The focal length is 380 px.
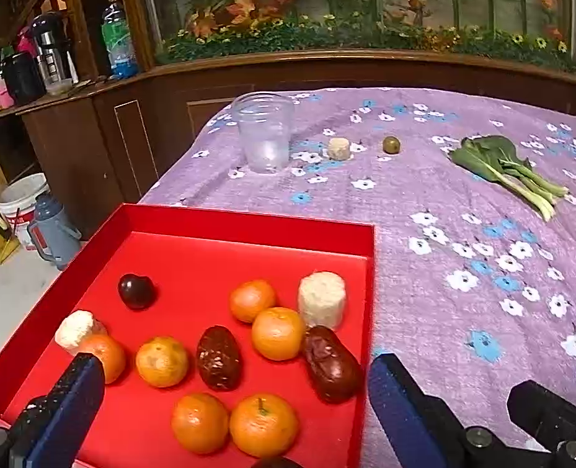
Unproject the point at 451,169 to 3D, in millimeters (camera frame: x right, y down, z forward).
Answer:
(207, -82, 444)

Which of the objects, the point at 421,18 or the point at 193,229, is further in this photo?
the point at 421,18

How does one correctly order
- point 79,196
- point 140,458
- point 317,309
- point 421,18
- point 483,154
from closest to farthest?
1. point 140,458
2. point 317,309
3. point 483,154
4. point 421,18
5. point 79,196

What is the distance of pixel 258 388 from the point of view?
8.77 inches

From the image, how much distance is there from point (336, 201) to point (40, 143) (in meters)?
1.546

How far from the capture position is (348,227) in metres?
0.310

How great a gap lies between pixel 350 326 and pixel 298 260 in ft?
0.264

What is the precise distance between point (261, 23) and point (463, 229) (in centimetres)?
121.4

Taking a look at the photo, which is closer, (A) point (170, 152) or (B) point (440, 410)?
(B) point (440, 410)

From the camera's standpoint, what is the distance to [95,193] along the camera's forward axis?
60.06 inches

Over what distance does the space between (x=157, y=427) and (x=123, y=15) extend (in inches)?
58.74

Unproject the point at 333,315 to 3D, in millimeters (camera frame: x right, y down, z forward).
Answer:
(31, 53, 246)

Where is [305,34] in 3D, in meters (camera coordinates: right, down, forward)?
(0.085, -0.732, 1.269)

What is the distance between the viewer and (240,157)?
1.630 ft

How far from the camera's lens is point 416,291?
0.946 feet

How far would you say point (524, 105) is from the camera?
64.7cm

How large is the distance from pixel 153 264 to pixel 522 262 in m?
0.336

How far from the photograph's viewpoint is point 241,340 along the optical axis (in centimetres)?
25.3

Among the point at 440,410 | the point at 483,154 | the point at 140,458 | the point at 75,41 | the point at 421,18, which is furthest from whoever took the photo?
the point at 75,41

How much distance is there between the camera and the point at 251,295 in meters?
0.252

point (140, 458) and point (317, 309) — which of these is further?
point (317, 309)

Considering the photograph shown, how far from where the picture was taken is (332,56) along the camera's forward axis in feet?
4.043

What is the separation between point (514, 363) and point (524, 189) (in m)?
0.238
